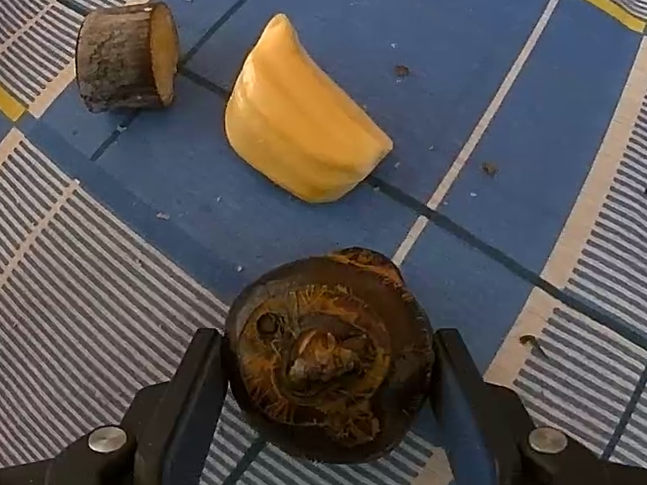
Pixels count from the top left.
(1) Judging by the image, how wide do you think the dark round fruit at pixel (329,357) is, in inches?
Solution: 1.8 in
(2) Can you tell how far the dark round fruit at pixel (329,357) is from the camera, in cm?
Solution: 9.8 cm
